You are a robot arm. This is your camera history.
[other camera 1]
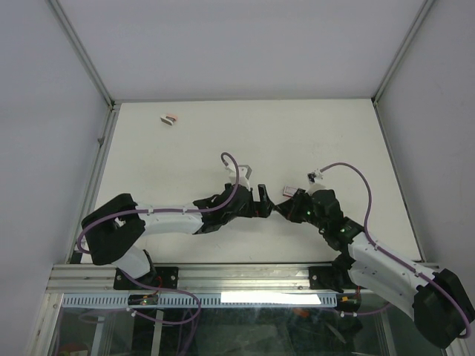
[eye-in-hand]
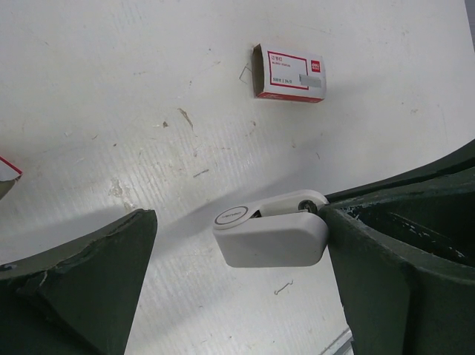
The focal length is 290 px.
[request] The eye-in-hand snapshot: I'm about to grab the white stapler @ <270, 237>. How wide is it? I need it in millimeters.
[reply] 39
